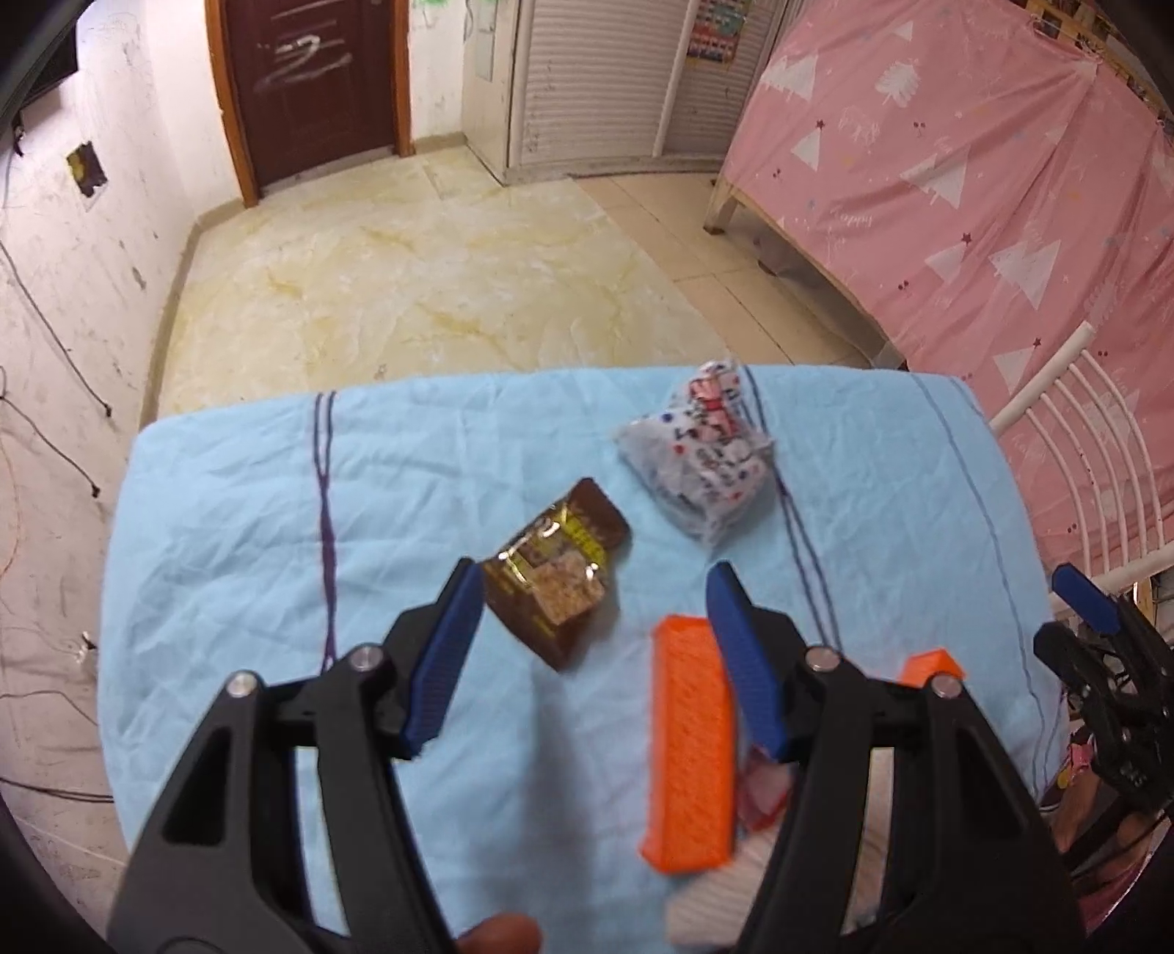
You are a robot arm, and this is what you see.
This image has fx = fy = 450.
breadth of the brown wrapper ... 3.9 cm
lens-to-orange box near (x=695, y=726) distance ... 12.3 cm
